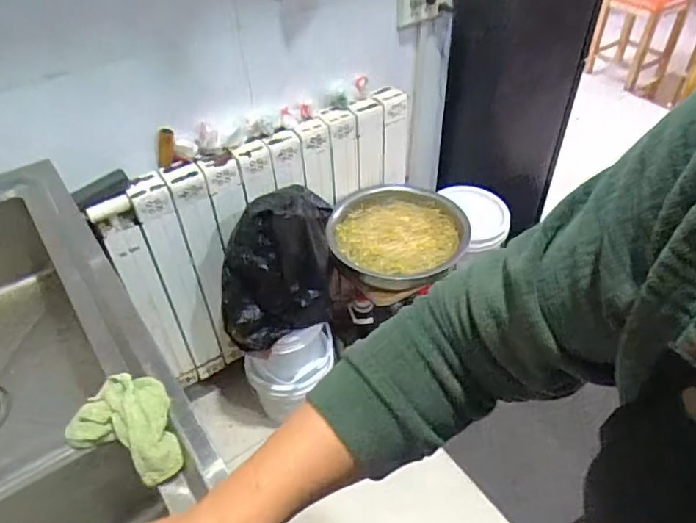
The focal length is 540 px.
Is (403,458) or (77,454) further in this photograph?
(77,454)

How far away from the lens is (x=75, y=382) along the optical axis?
88.4 cm

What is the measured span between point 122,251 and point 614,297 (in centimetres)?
106.5

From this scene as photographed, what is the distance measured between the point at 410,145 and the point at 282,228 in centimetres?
80.3

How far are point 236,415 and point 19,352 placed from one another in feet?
2.45

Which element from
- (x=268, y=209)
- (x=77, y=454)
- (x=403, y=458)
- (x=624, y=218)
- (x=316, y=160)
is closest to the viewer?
(x=624, y=218)

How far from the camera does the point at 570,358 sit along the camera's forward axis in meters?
0.33

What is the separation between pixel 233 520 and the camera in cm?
36.5

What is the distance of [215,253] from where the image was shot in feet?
4.24

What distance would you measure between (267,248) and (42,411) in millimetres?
493

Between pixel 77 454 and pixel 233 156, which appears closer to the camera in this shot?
pixel 77 454

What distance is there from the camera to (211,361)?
1.50 m

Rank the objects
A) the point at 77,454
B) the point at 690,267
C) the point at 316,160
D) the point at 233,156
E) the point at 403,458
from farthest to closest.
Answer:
the point at 316,160 > the point at 233,156 > the point at 77,454 > the point at 403,458 > the point at 690,267

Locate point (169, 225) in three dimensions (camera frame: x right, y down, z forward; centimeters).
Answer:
(-38.4, -7.6, 116.6)

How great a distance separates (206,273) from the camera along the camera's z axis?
51.81 inches

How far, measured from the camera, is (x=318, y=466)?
38.5cm

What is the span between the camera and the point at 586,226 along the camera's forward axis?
0.30 meters

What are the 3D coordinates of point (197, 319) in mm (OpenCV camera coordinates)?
(-379, 147, 1371)

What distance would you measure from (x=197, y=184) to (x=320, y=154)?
319mm

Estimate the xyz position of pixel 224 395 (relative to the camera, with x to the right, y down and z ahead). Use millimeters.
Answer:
(-361, 391, 1585)

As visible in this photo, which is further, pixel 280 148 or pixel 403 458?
pixel 280 148

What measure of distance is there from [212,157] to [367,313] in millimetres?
577

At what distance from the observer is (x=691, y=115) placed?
0.814 feet
